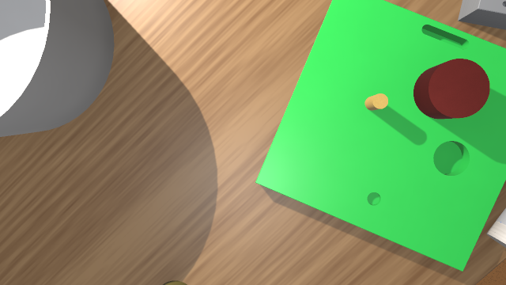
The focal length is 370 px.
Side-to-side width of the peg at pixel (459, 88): 5 cm
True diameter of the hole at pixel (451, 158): 3 cm
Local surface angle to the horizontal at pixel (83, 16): 86 deg
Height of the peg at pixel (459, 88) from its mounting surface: 4 cm
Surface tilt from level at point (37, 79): 86 deg
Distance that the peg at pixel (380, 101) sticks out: 3 cm
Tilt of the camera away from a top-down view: 5 deg
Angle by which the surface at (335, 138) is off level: 0 deg
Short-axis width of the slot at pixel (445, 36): 1 cm
